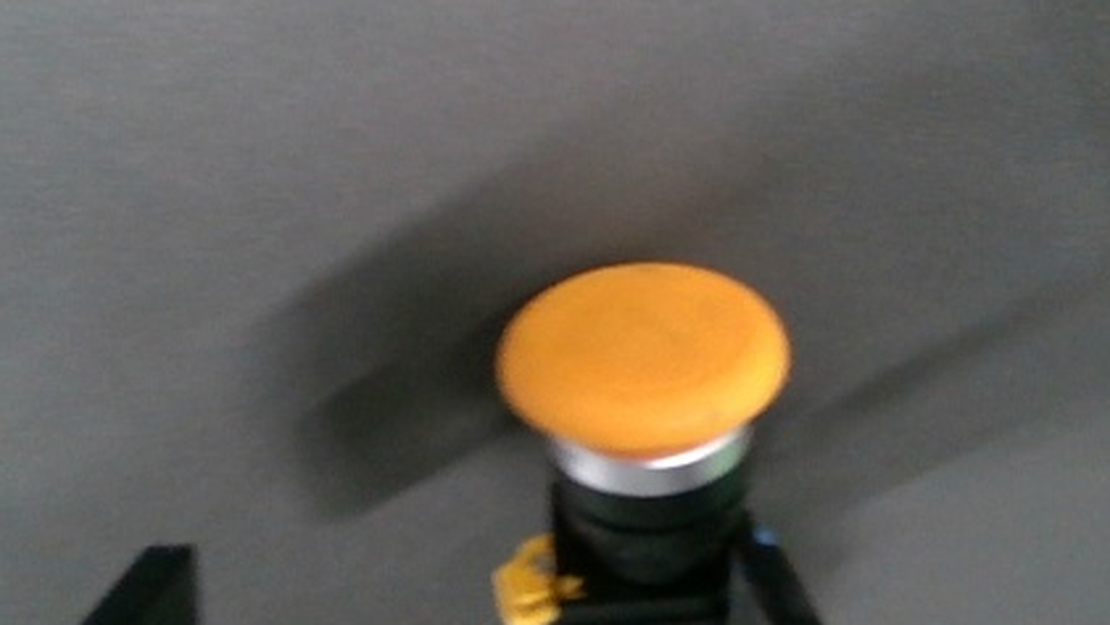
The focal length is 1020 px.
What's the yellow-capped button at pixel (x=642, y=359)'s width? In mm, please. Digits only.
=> 40
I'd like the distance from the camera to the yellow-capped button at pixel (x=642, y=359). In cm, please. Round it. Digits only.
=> 14
